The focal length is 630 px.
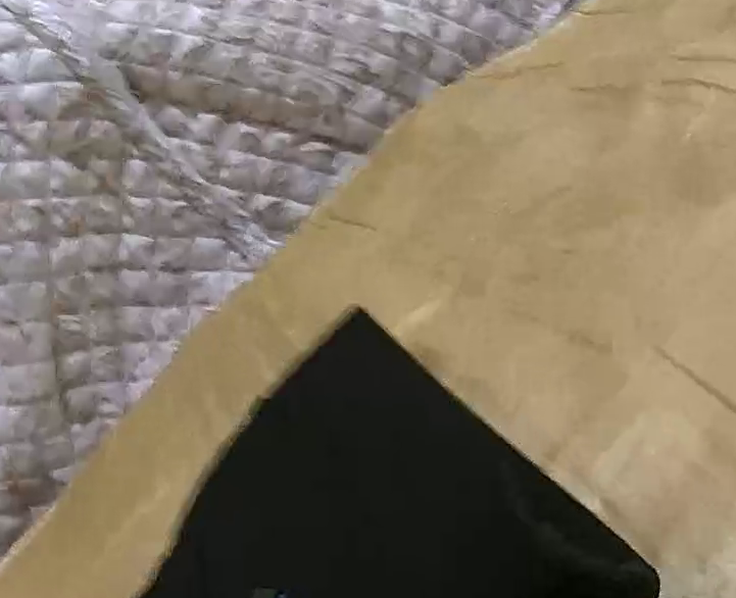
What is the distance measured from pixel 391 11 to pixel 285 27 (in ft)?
0.352

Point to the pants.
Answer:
(409, 525)

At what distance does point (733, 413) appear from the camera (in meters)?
0.121

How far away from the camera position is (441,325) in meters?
0.241

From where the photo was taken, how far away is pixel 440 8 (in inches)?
22.90

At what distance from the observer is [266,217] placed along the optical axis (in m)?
0.564

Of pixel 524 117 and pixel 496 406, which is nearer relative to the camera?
pixel 496 406

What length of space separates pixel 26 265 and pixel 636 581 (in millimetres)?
518

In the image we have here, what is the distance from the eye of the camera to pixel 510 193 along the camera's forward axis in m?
0.294

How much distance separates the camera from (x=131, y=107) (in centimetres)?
49.1

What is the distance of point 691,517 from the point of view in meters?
0.109

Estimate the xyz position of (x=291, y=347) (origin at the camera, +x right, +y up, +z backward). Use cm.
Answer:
(-4.1, -2.5, -33.2)

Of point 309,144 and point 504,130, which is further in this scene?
point 309,144

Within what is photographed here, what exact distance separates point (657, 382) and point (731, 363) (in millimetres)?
20

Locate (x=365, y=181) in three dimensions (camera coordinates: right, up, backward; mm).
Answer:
(-3, 86, -449)

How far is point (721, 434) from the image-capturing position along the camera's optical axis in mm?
119

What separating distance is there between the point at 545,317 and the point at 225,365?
24.4 cm

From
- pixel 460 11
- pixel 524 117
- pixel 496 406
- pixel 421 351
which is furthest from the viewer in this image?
pixel 460 11
